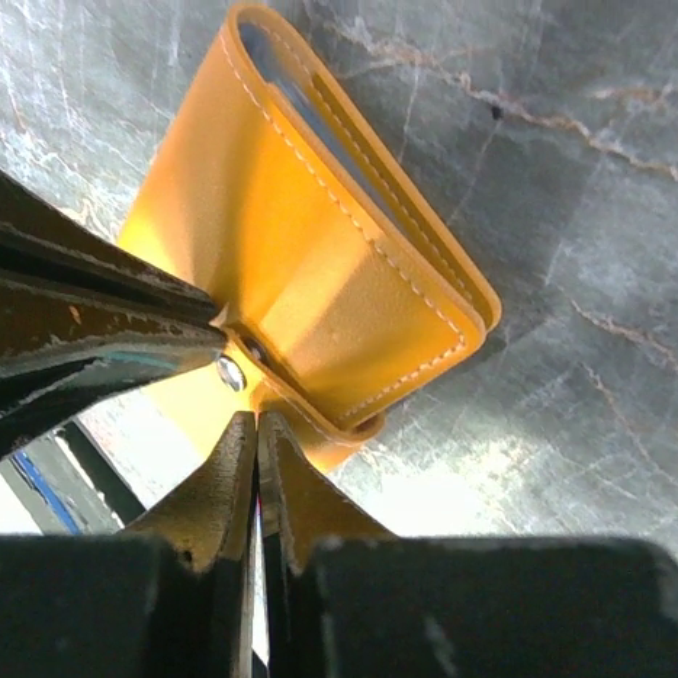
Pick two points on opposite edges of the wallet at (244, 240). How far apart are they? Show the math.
Real span ≈ 7.6 cm
Edge pixels: (164, 139), (384, 417)
Apparent span = √((384 - 164)² + (417 - 139)²) = 355 px
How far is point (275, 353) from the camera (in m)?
0.137
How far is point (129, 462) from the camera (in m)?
0.261
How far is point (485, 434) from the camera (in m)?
0.129
